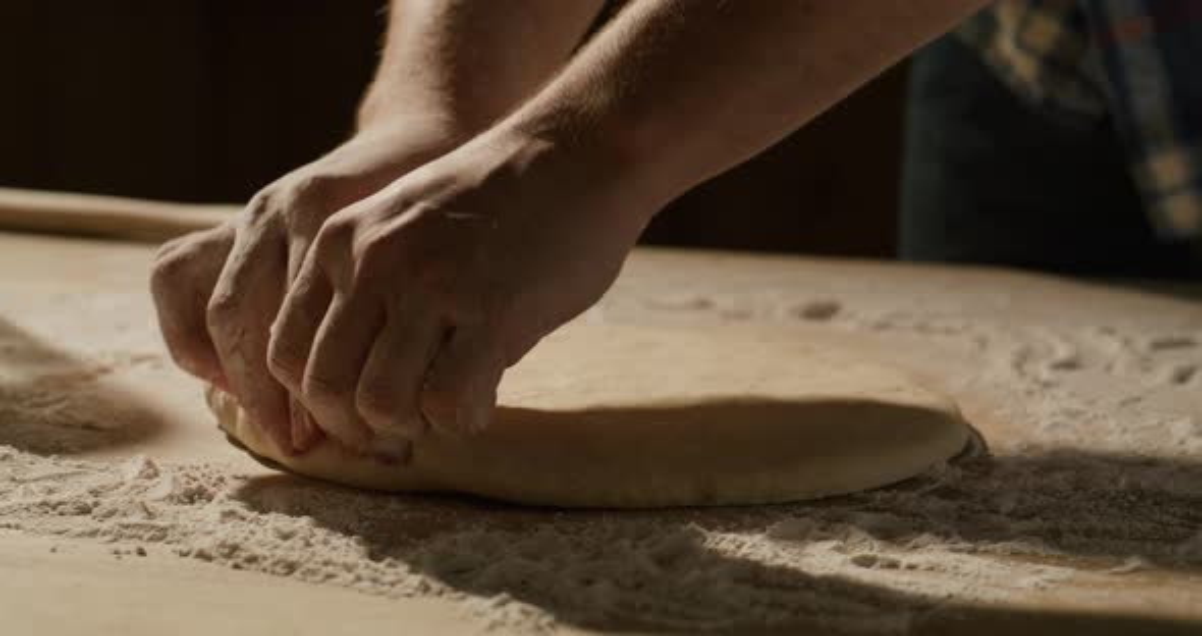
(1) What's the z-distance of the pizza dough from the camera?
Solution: Judging by eye, the pizza dough is 1.188 meters from the camera.
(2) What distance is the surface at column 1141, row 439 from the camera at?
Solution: The distance between the lens and the surface at column 1141, row 439 is 1.260 meters.
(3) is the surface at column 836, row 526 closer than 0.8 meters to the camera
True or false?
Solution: False.
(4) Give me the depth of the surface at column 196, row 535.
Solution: The camera is separated from the surface at column 196, row 535 by 1.064 meters.
